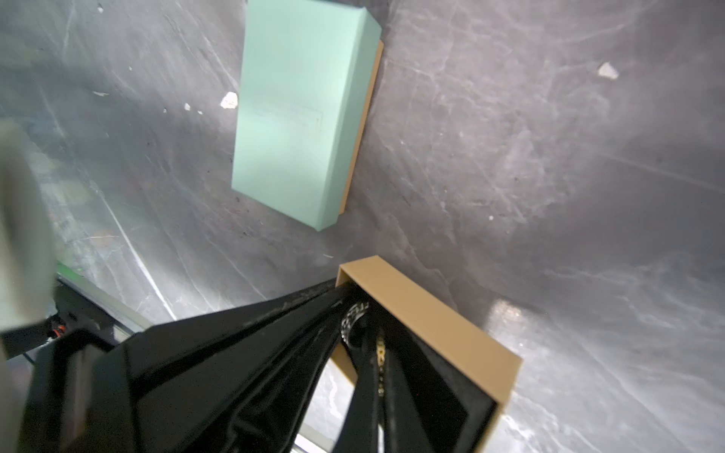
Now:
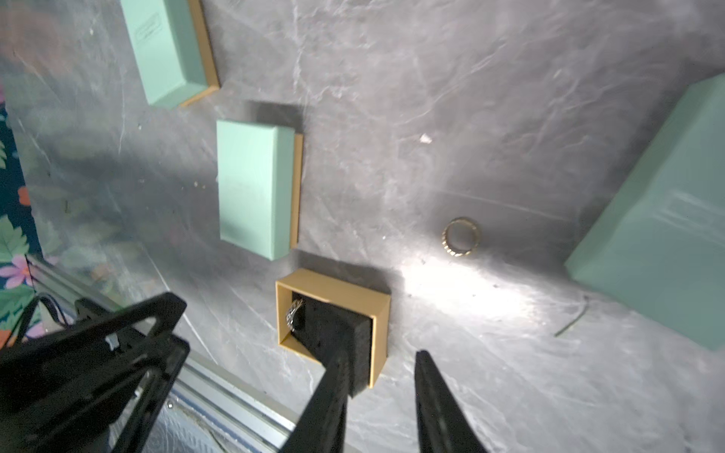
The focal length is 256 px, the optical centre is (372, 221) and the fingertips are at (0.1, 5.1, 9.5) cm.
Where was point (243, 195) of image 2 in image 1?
[283, 124]
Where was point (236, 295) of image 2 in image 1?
[235, 270]
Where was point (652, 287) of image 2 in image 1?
out of view
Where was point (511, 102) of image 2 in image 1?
out of view
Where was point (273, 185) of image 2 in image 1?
[343, 108]
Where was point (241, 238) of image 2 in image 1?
[265, 191]
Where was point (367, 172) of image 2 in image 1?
[486, 116]
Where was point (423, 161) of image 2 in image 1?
[594, 107]
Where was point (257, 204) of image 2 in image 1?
[308, 139]
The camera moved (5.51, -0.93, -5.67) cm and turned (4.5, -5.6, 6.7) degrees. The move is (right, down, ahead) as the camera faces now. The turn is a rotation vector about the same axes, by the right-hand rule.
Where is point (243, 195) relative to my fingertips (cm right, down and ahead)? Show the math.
Same point in image 1: (283, 124)
Lens distortion: small
With the camera's turn undone = (283, 124) rotated by (-4.5, 5.6, -6.7) degrees = (303, 158)
Disparity in x = 303 - 243 = 60 px
Pixels from centre = 303 - 372 = -69 px
Depth = (focal length · move right - pixels from centre · move ahead) / disparity = (256 · 5.51 - (-69) · (-5.67)) / 60 = (1410.56 - 391.23) / 60 = 1019.33 / 60 = 17.0 cm
Right of the camera ≈ -8.7 cm
Down from the camera ≈ -1.6 cm
From the fingertips = (right, down, depth) - fingertips = (-8.7, -1.6, 17.0) - (0.1, 5.1, 9.5) = (-8.8, -6.7, 7.5) cm
Between the fingers? no
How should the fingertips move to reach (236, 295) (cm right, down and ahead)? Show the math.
Same point in image 1: (235, 270)
Lens distortion: small
With the camera's turn undone = (235, 270) rotated by (-4.5, 5.6, -6.7) degrees = (271, 302)
Disparity in x = 271 - 236 = 35 px
Pixels from centre = 271 - 372 = -101 px
Depth = (focal length · move right - pixels from centre · move ahead) / disparity = (256 · 5.51 - (-101) · (-5.67)) / 35 = (1410.56 - 572.67) / 35 = 837.89 / 35 = 23.9 cm
Right of the camera ≈ -12.9 cm
Down from the camera ≈ 6.5 cm
From the fingertips = (right, down, depth) - fingertips = (-12.9, 6.5, 23.9) - (0.1, 5.1, 9.5) = (-13.0, 1.4, 14.4) cm
Between the fingers? no
